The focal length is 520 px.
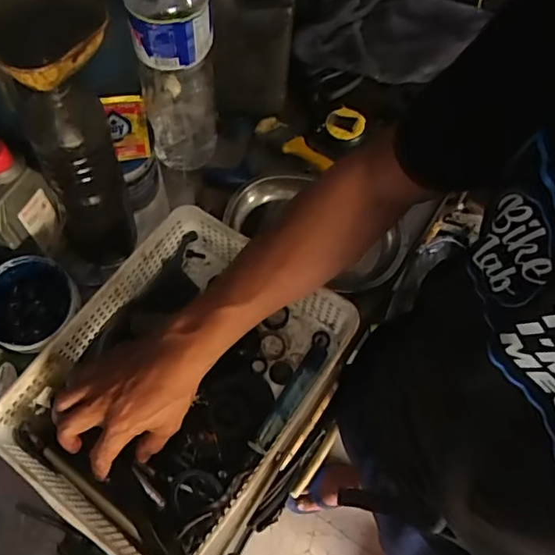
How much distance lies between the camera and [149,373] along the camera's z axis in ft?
1.48

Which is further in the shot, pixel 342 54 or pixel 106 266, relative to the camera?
pixel 342 54

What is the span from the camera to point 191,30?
522 mm

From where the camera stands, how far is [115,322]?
57.6 cm

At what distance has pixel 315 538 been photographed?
127.8cm

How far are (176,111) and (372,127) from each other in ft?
0.88

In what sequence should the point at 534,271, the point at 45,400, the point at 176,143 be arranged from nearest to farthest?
the point at 534,271
the point at 45,400
the point at 176,143

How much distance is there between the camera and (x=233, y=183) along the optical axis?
70.5 centimetres

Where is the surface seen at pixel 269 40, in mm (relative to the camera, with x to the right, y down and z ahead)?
(-13, -298, 674)

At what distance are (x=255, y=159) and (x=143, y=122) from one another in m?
0.16

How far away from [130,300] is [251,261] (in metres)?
0.19

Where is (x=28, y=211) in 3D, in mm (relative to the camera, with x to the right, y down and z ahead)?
(-271, -71, 545)

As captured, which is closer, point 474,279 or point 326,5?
point 474,279

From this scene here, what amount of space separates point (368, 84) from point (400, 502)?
0.51 metres

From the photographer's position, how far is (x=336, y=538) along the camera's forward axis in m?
1.28

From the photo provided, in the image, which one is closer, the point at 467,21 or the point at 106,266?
the point at 106,266

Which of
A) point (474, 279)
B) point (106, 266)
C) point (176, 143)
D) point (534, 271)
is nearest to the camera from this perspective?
point (534, 271)

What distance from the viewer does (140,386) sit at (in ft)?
1.47

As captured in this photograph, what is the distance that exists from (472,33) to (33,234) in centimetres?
60.6

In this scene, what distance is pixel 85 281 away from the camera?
24.22 inches

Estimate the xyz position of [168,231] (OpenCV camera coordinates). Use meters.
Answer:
(-0.128, -0.053, 0.597)

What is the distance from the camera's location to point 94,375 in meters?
0.48

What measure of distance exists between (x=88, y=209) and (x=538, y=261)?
0.42 meters
